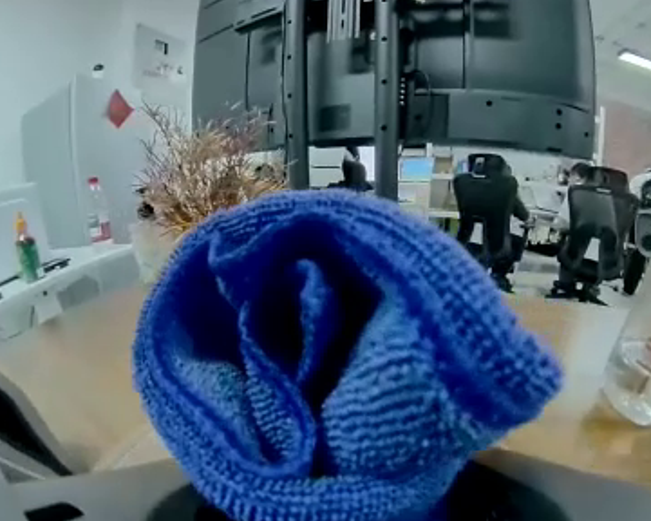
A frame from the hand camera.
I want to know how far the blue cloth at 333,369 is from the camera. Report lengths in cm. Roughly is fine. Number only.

6

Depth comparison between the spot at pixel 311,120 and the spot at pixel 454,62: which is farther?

spot at pixel 311,120

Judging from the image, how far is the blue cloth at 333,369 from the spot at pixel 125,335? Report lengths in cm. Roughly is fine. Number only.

36

